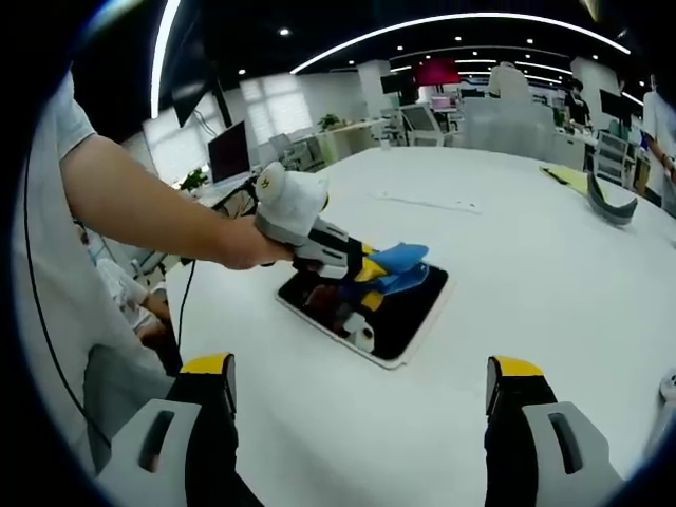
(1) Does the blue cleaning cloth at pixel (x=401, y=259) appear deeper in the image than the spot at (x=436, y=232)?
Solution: Nope
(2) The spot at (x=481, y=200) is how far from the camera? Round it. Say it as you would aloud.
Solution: Forty-three centimetres
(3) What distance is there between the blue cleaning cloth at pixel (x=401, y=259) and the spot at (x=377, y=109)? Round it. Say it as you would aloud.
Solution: Six hundred twenty-two centimetres
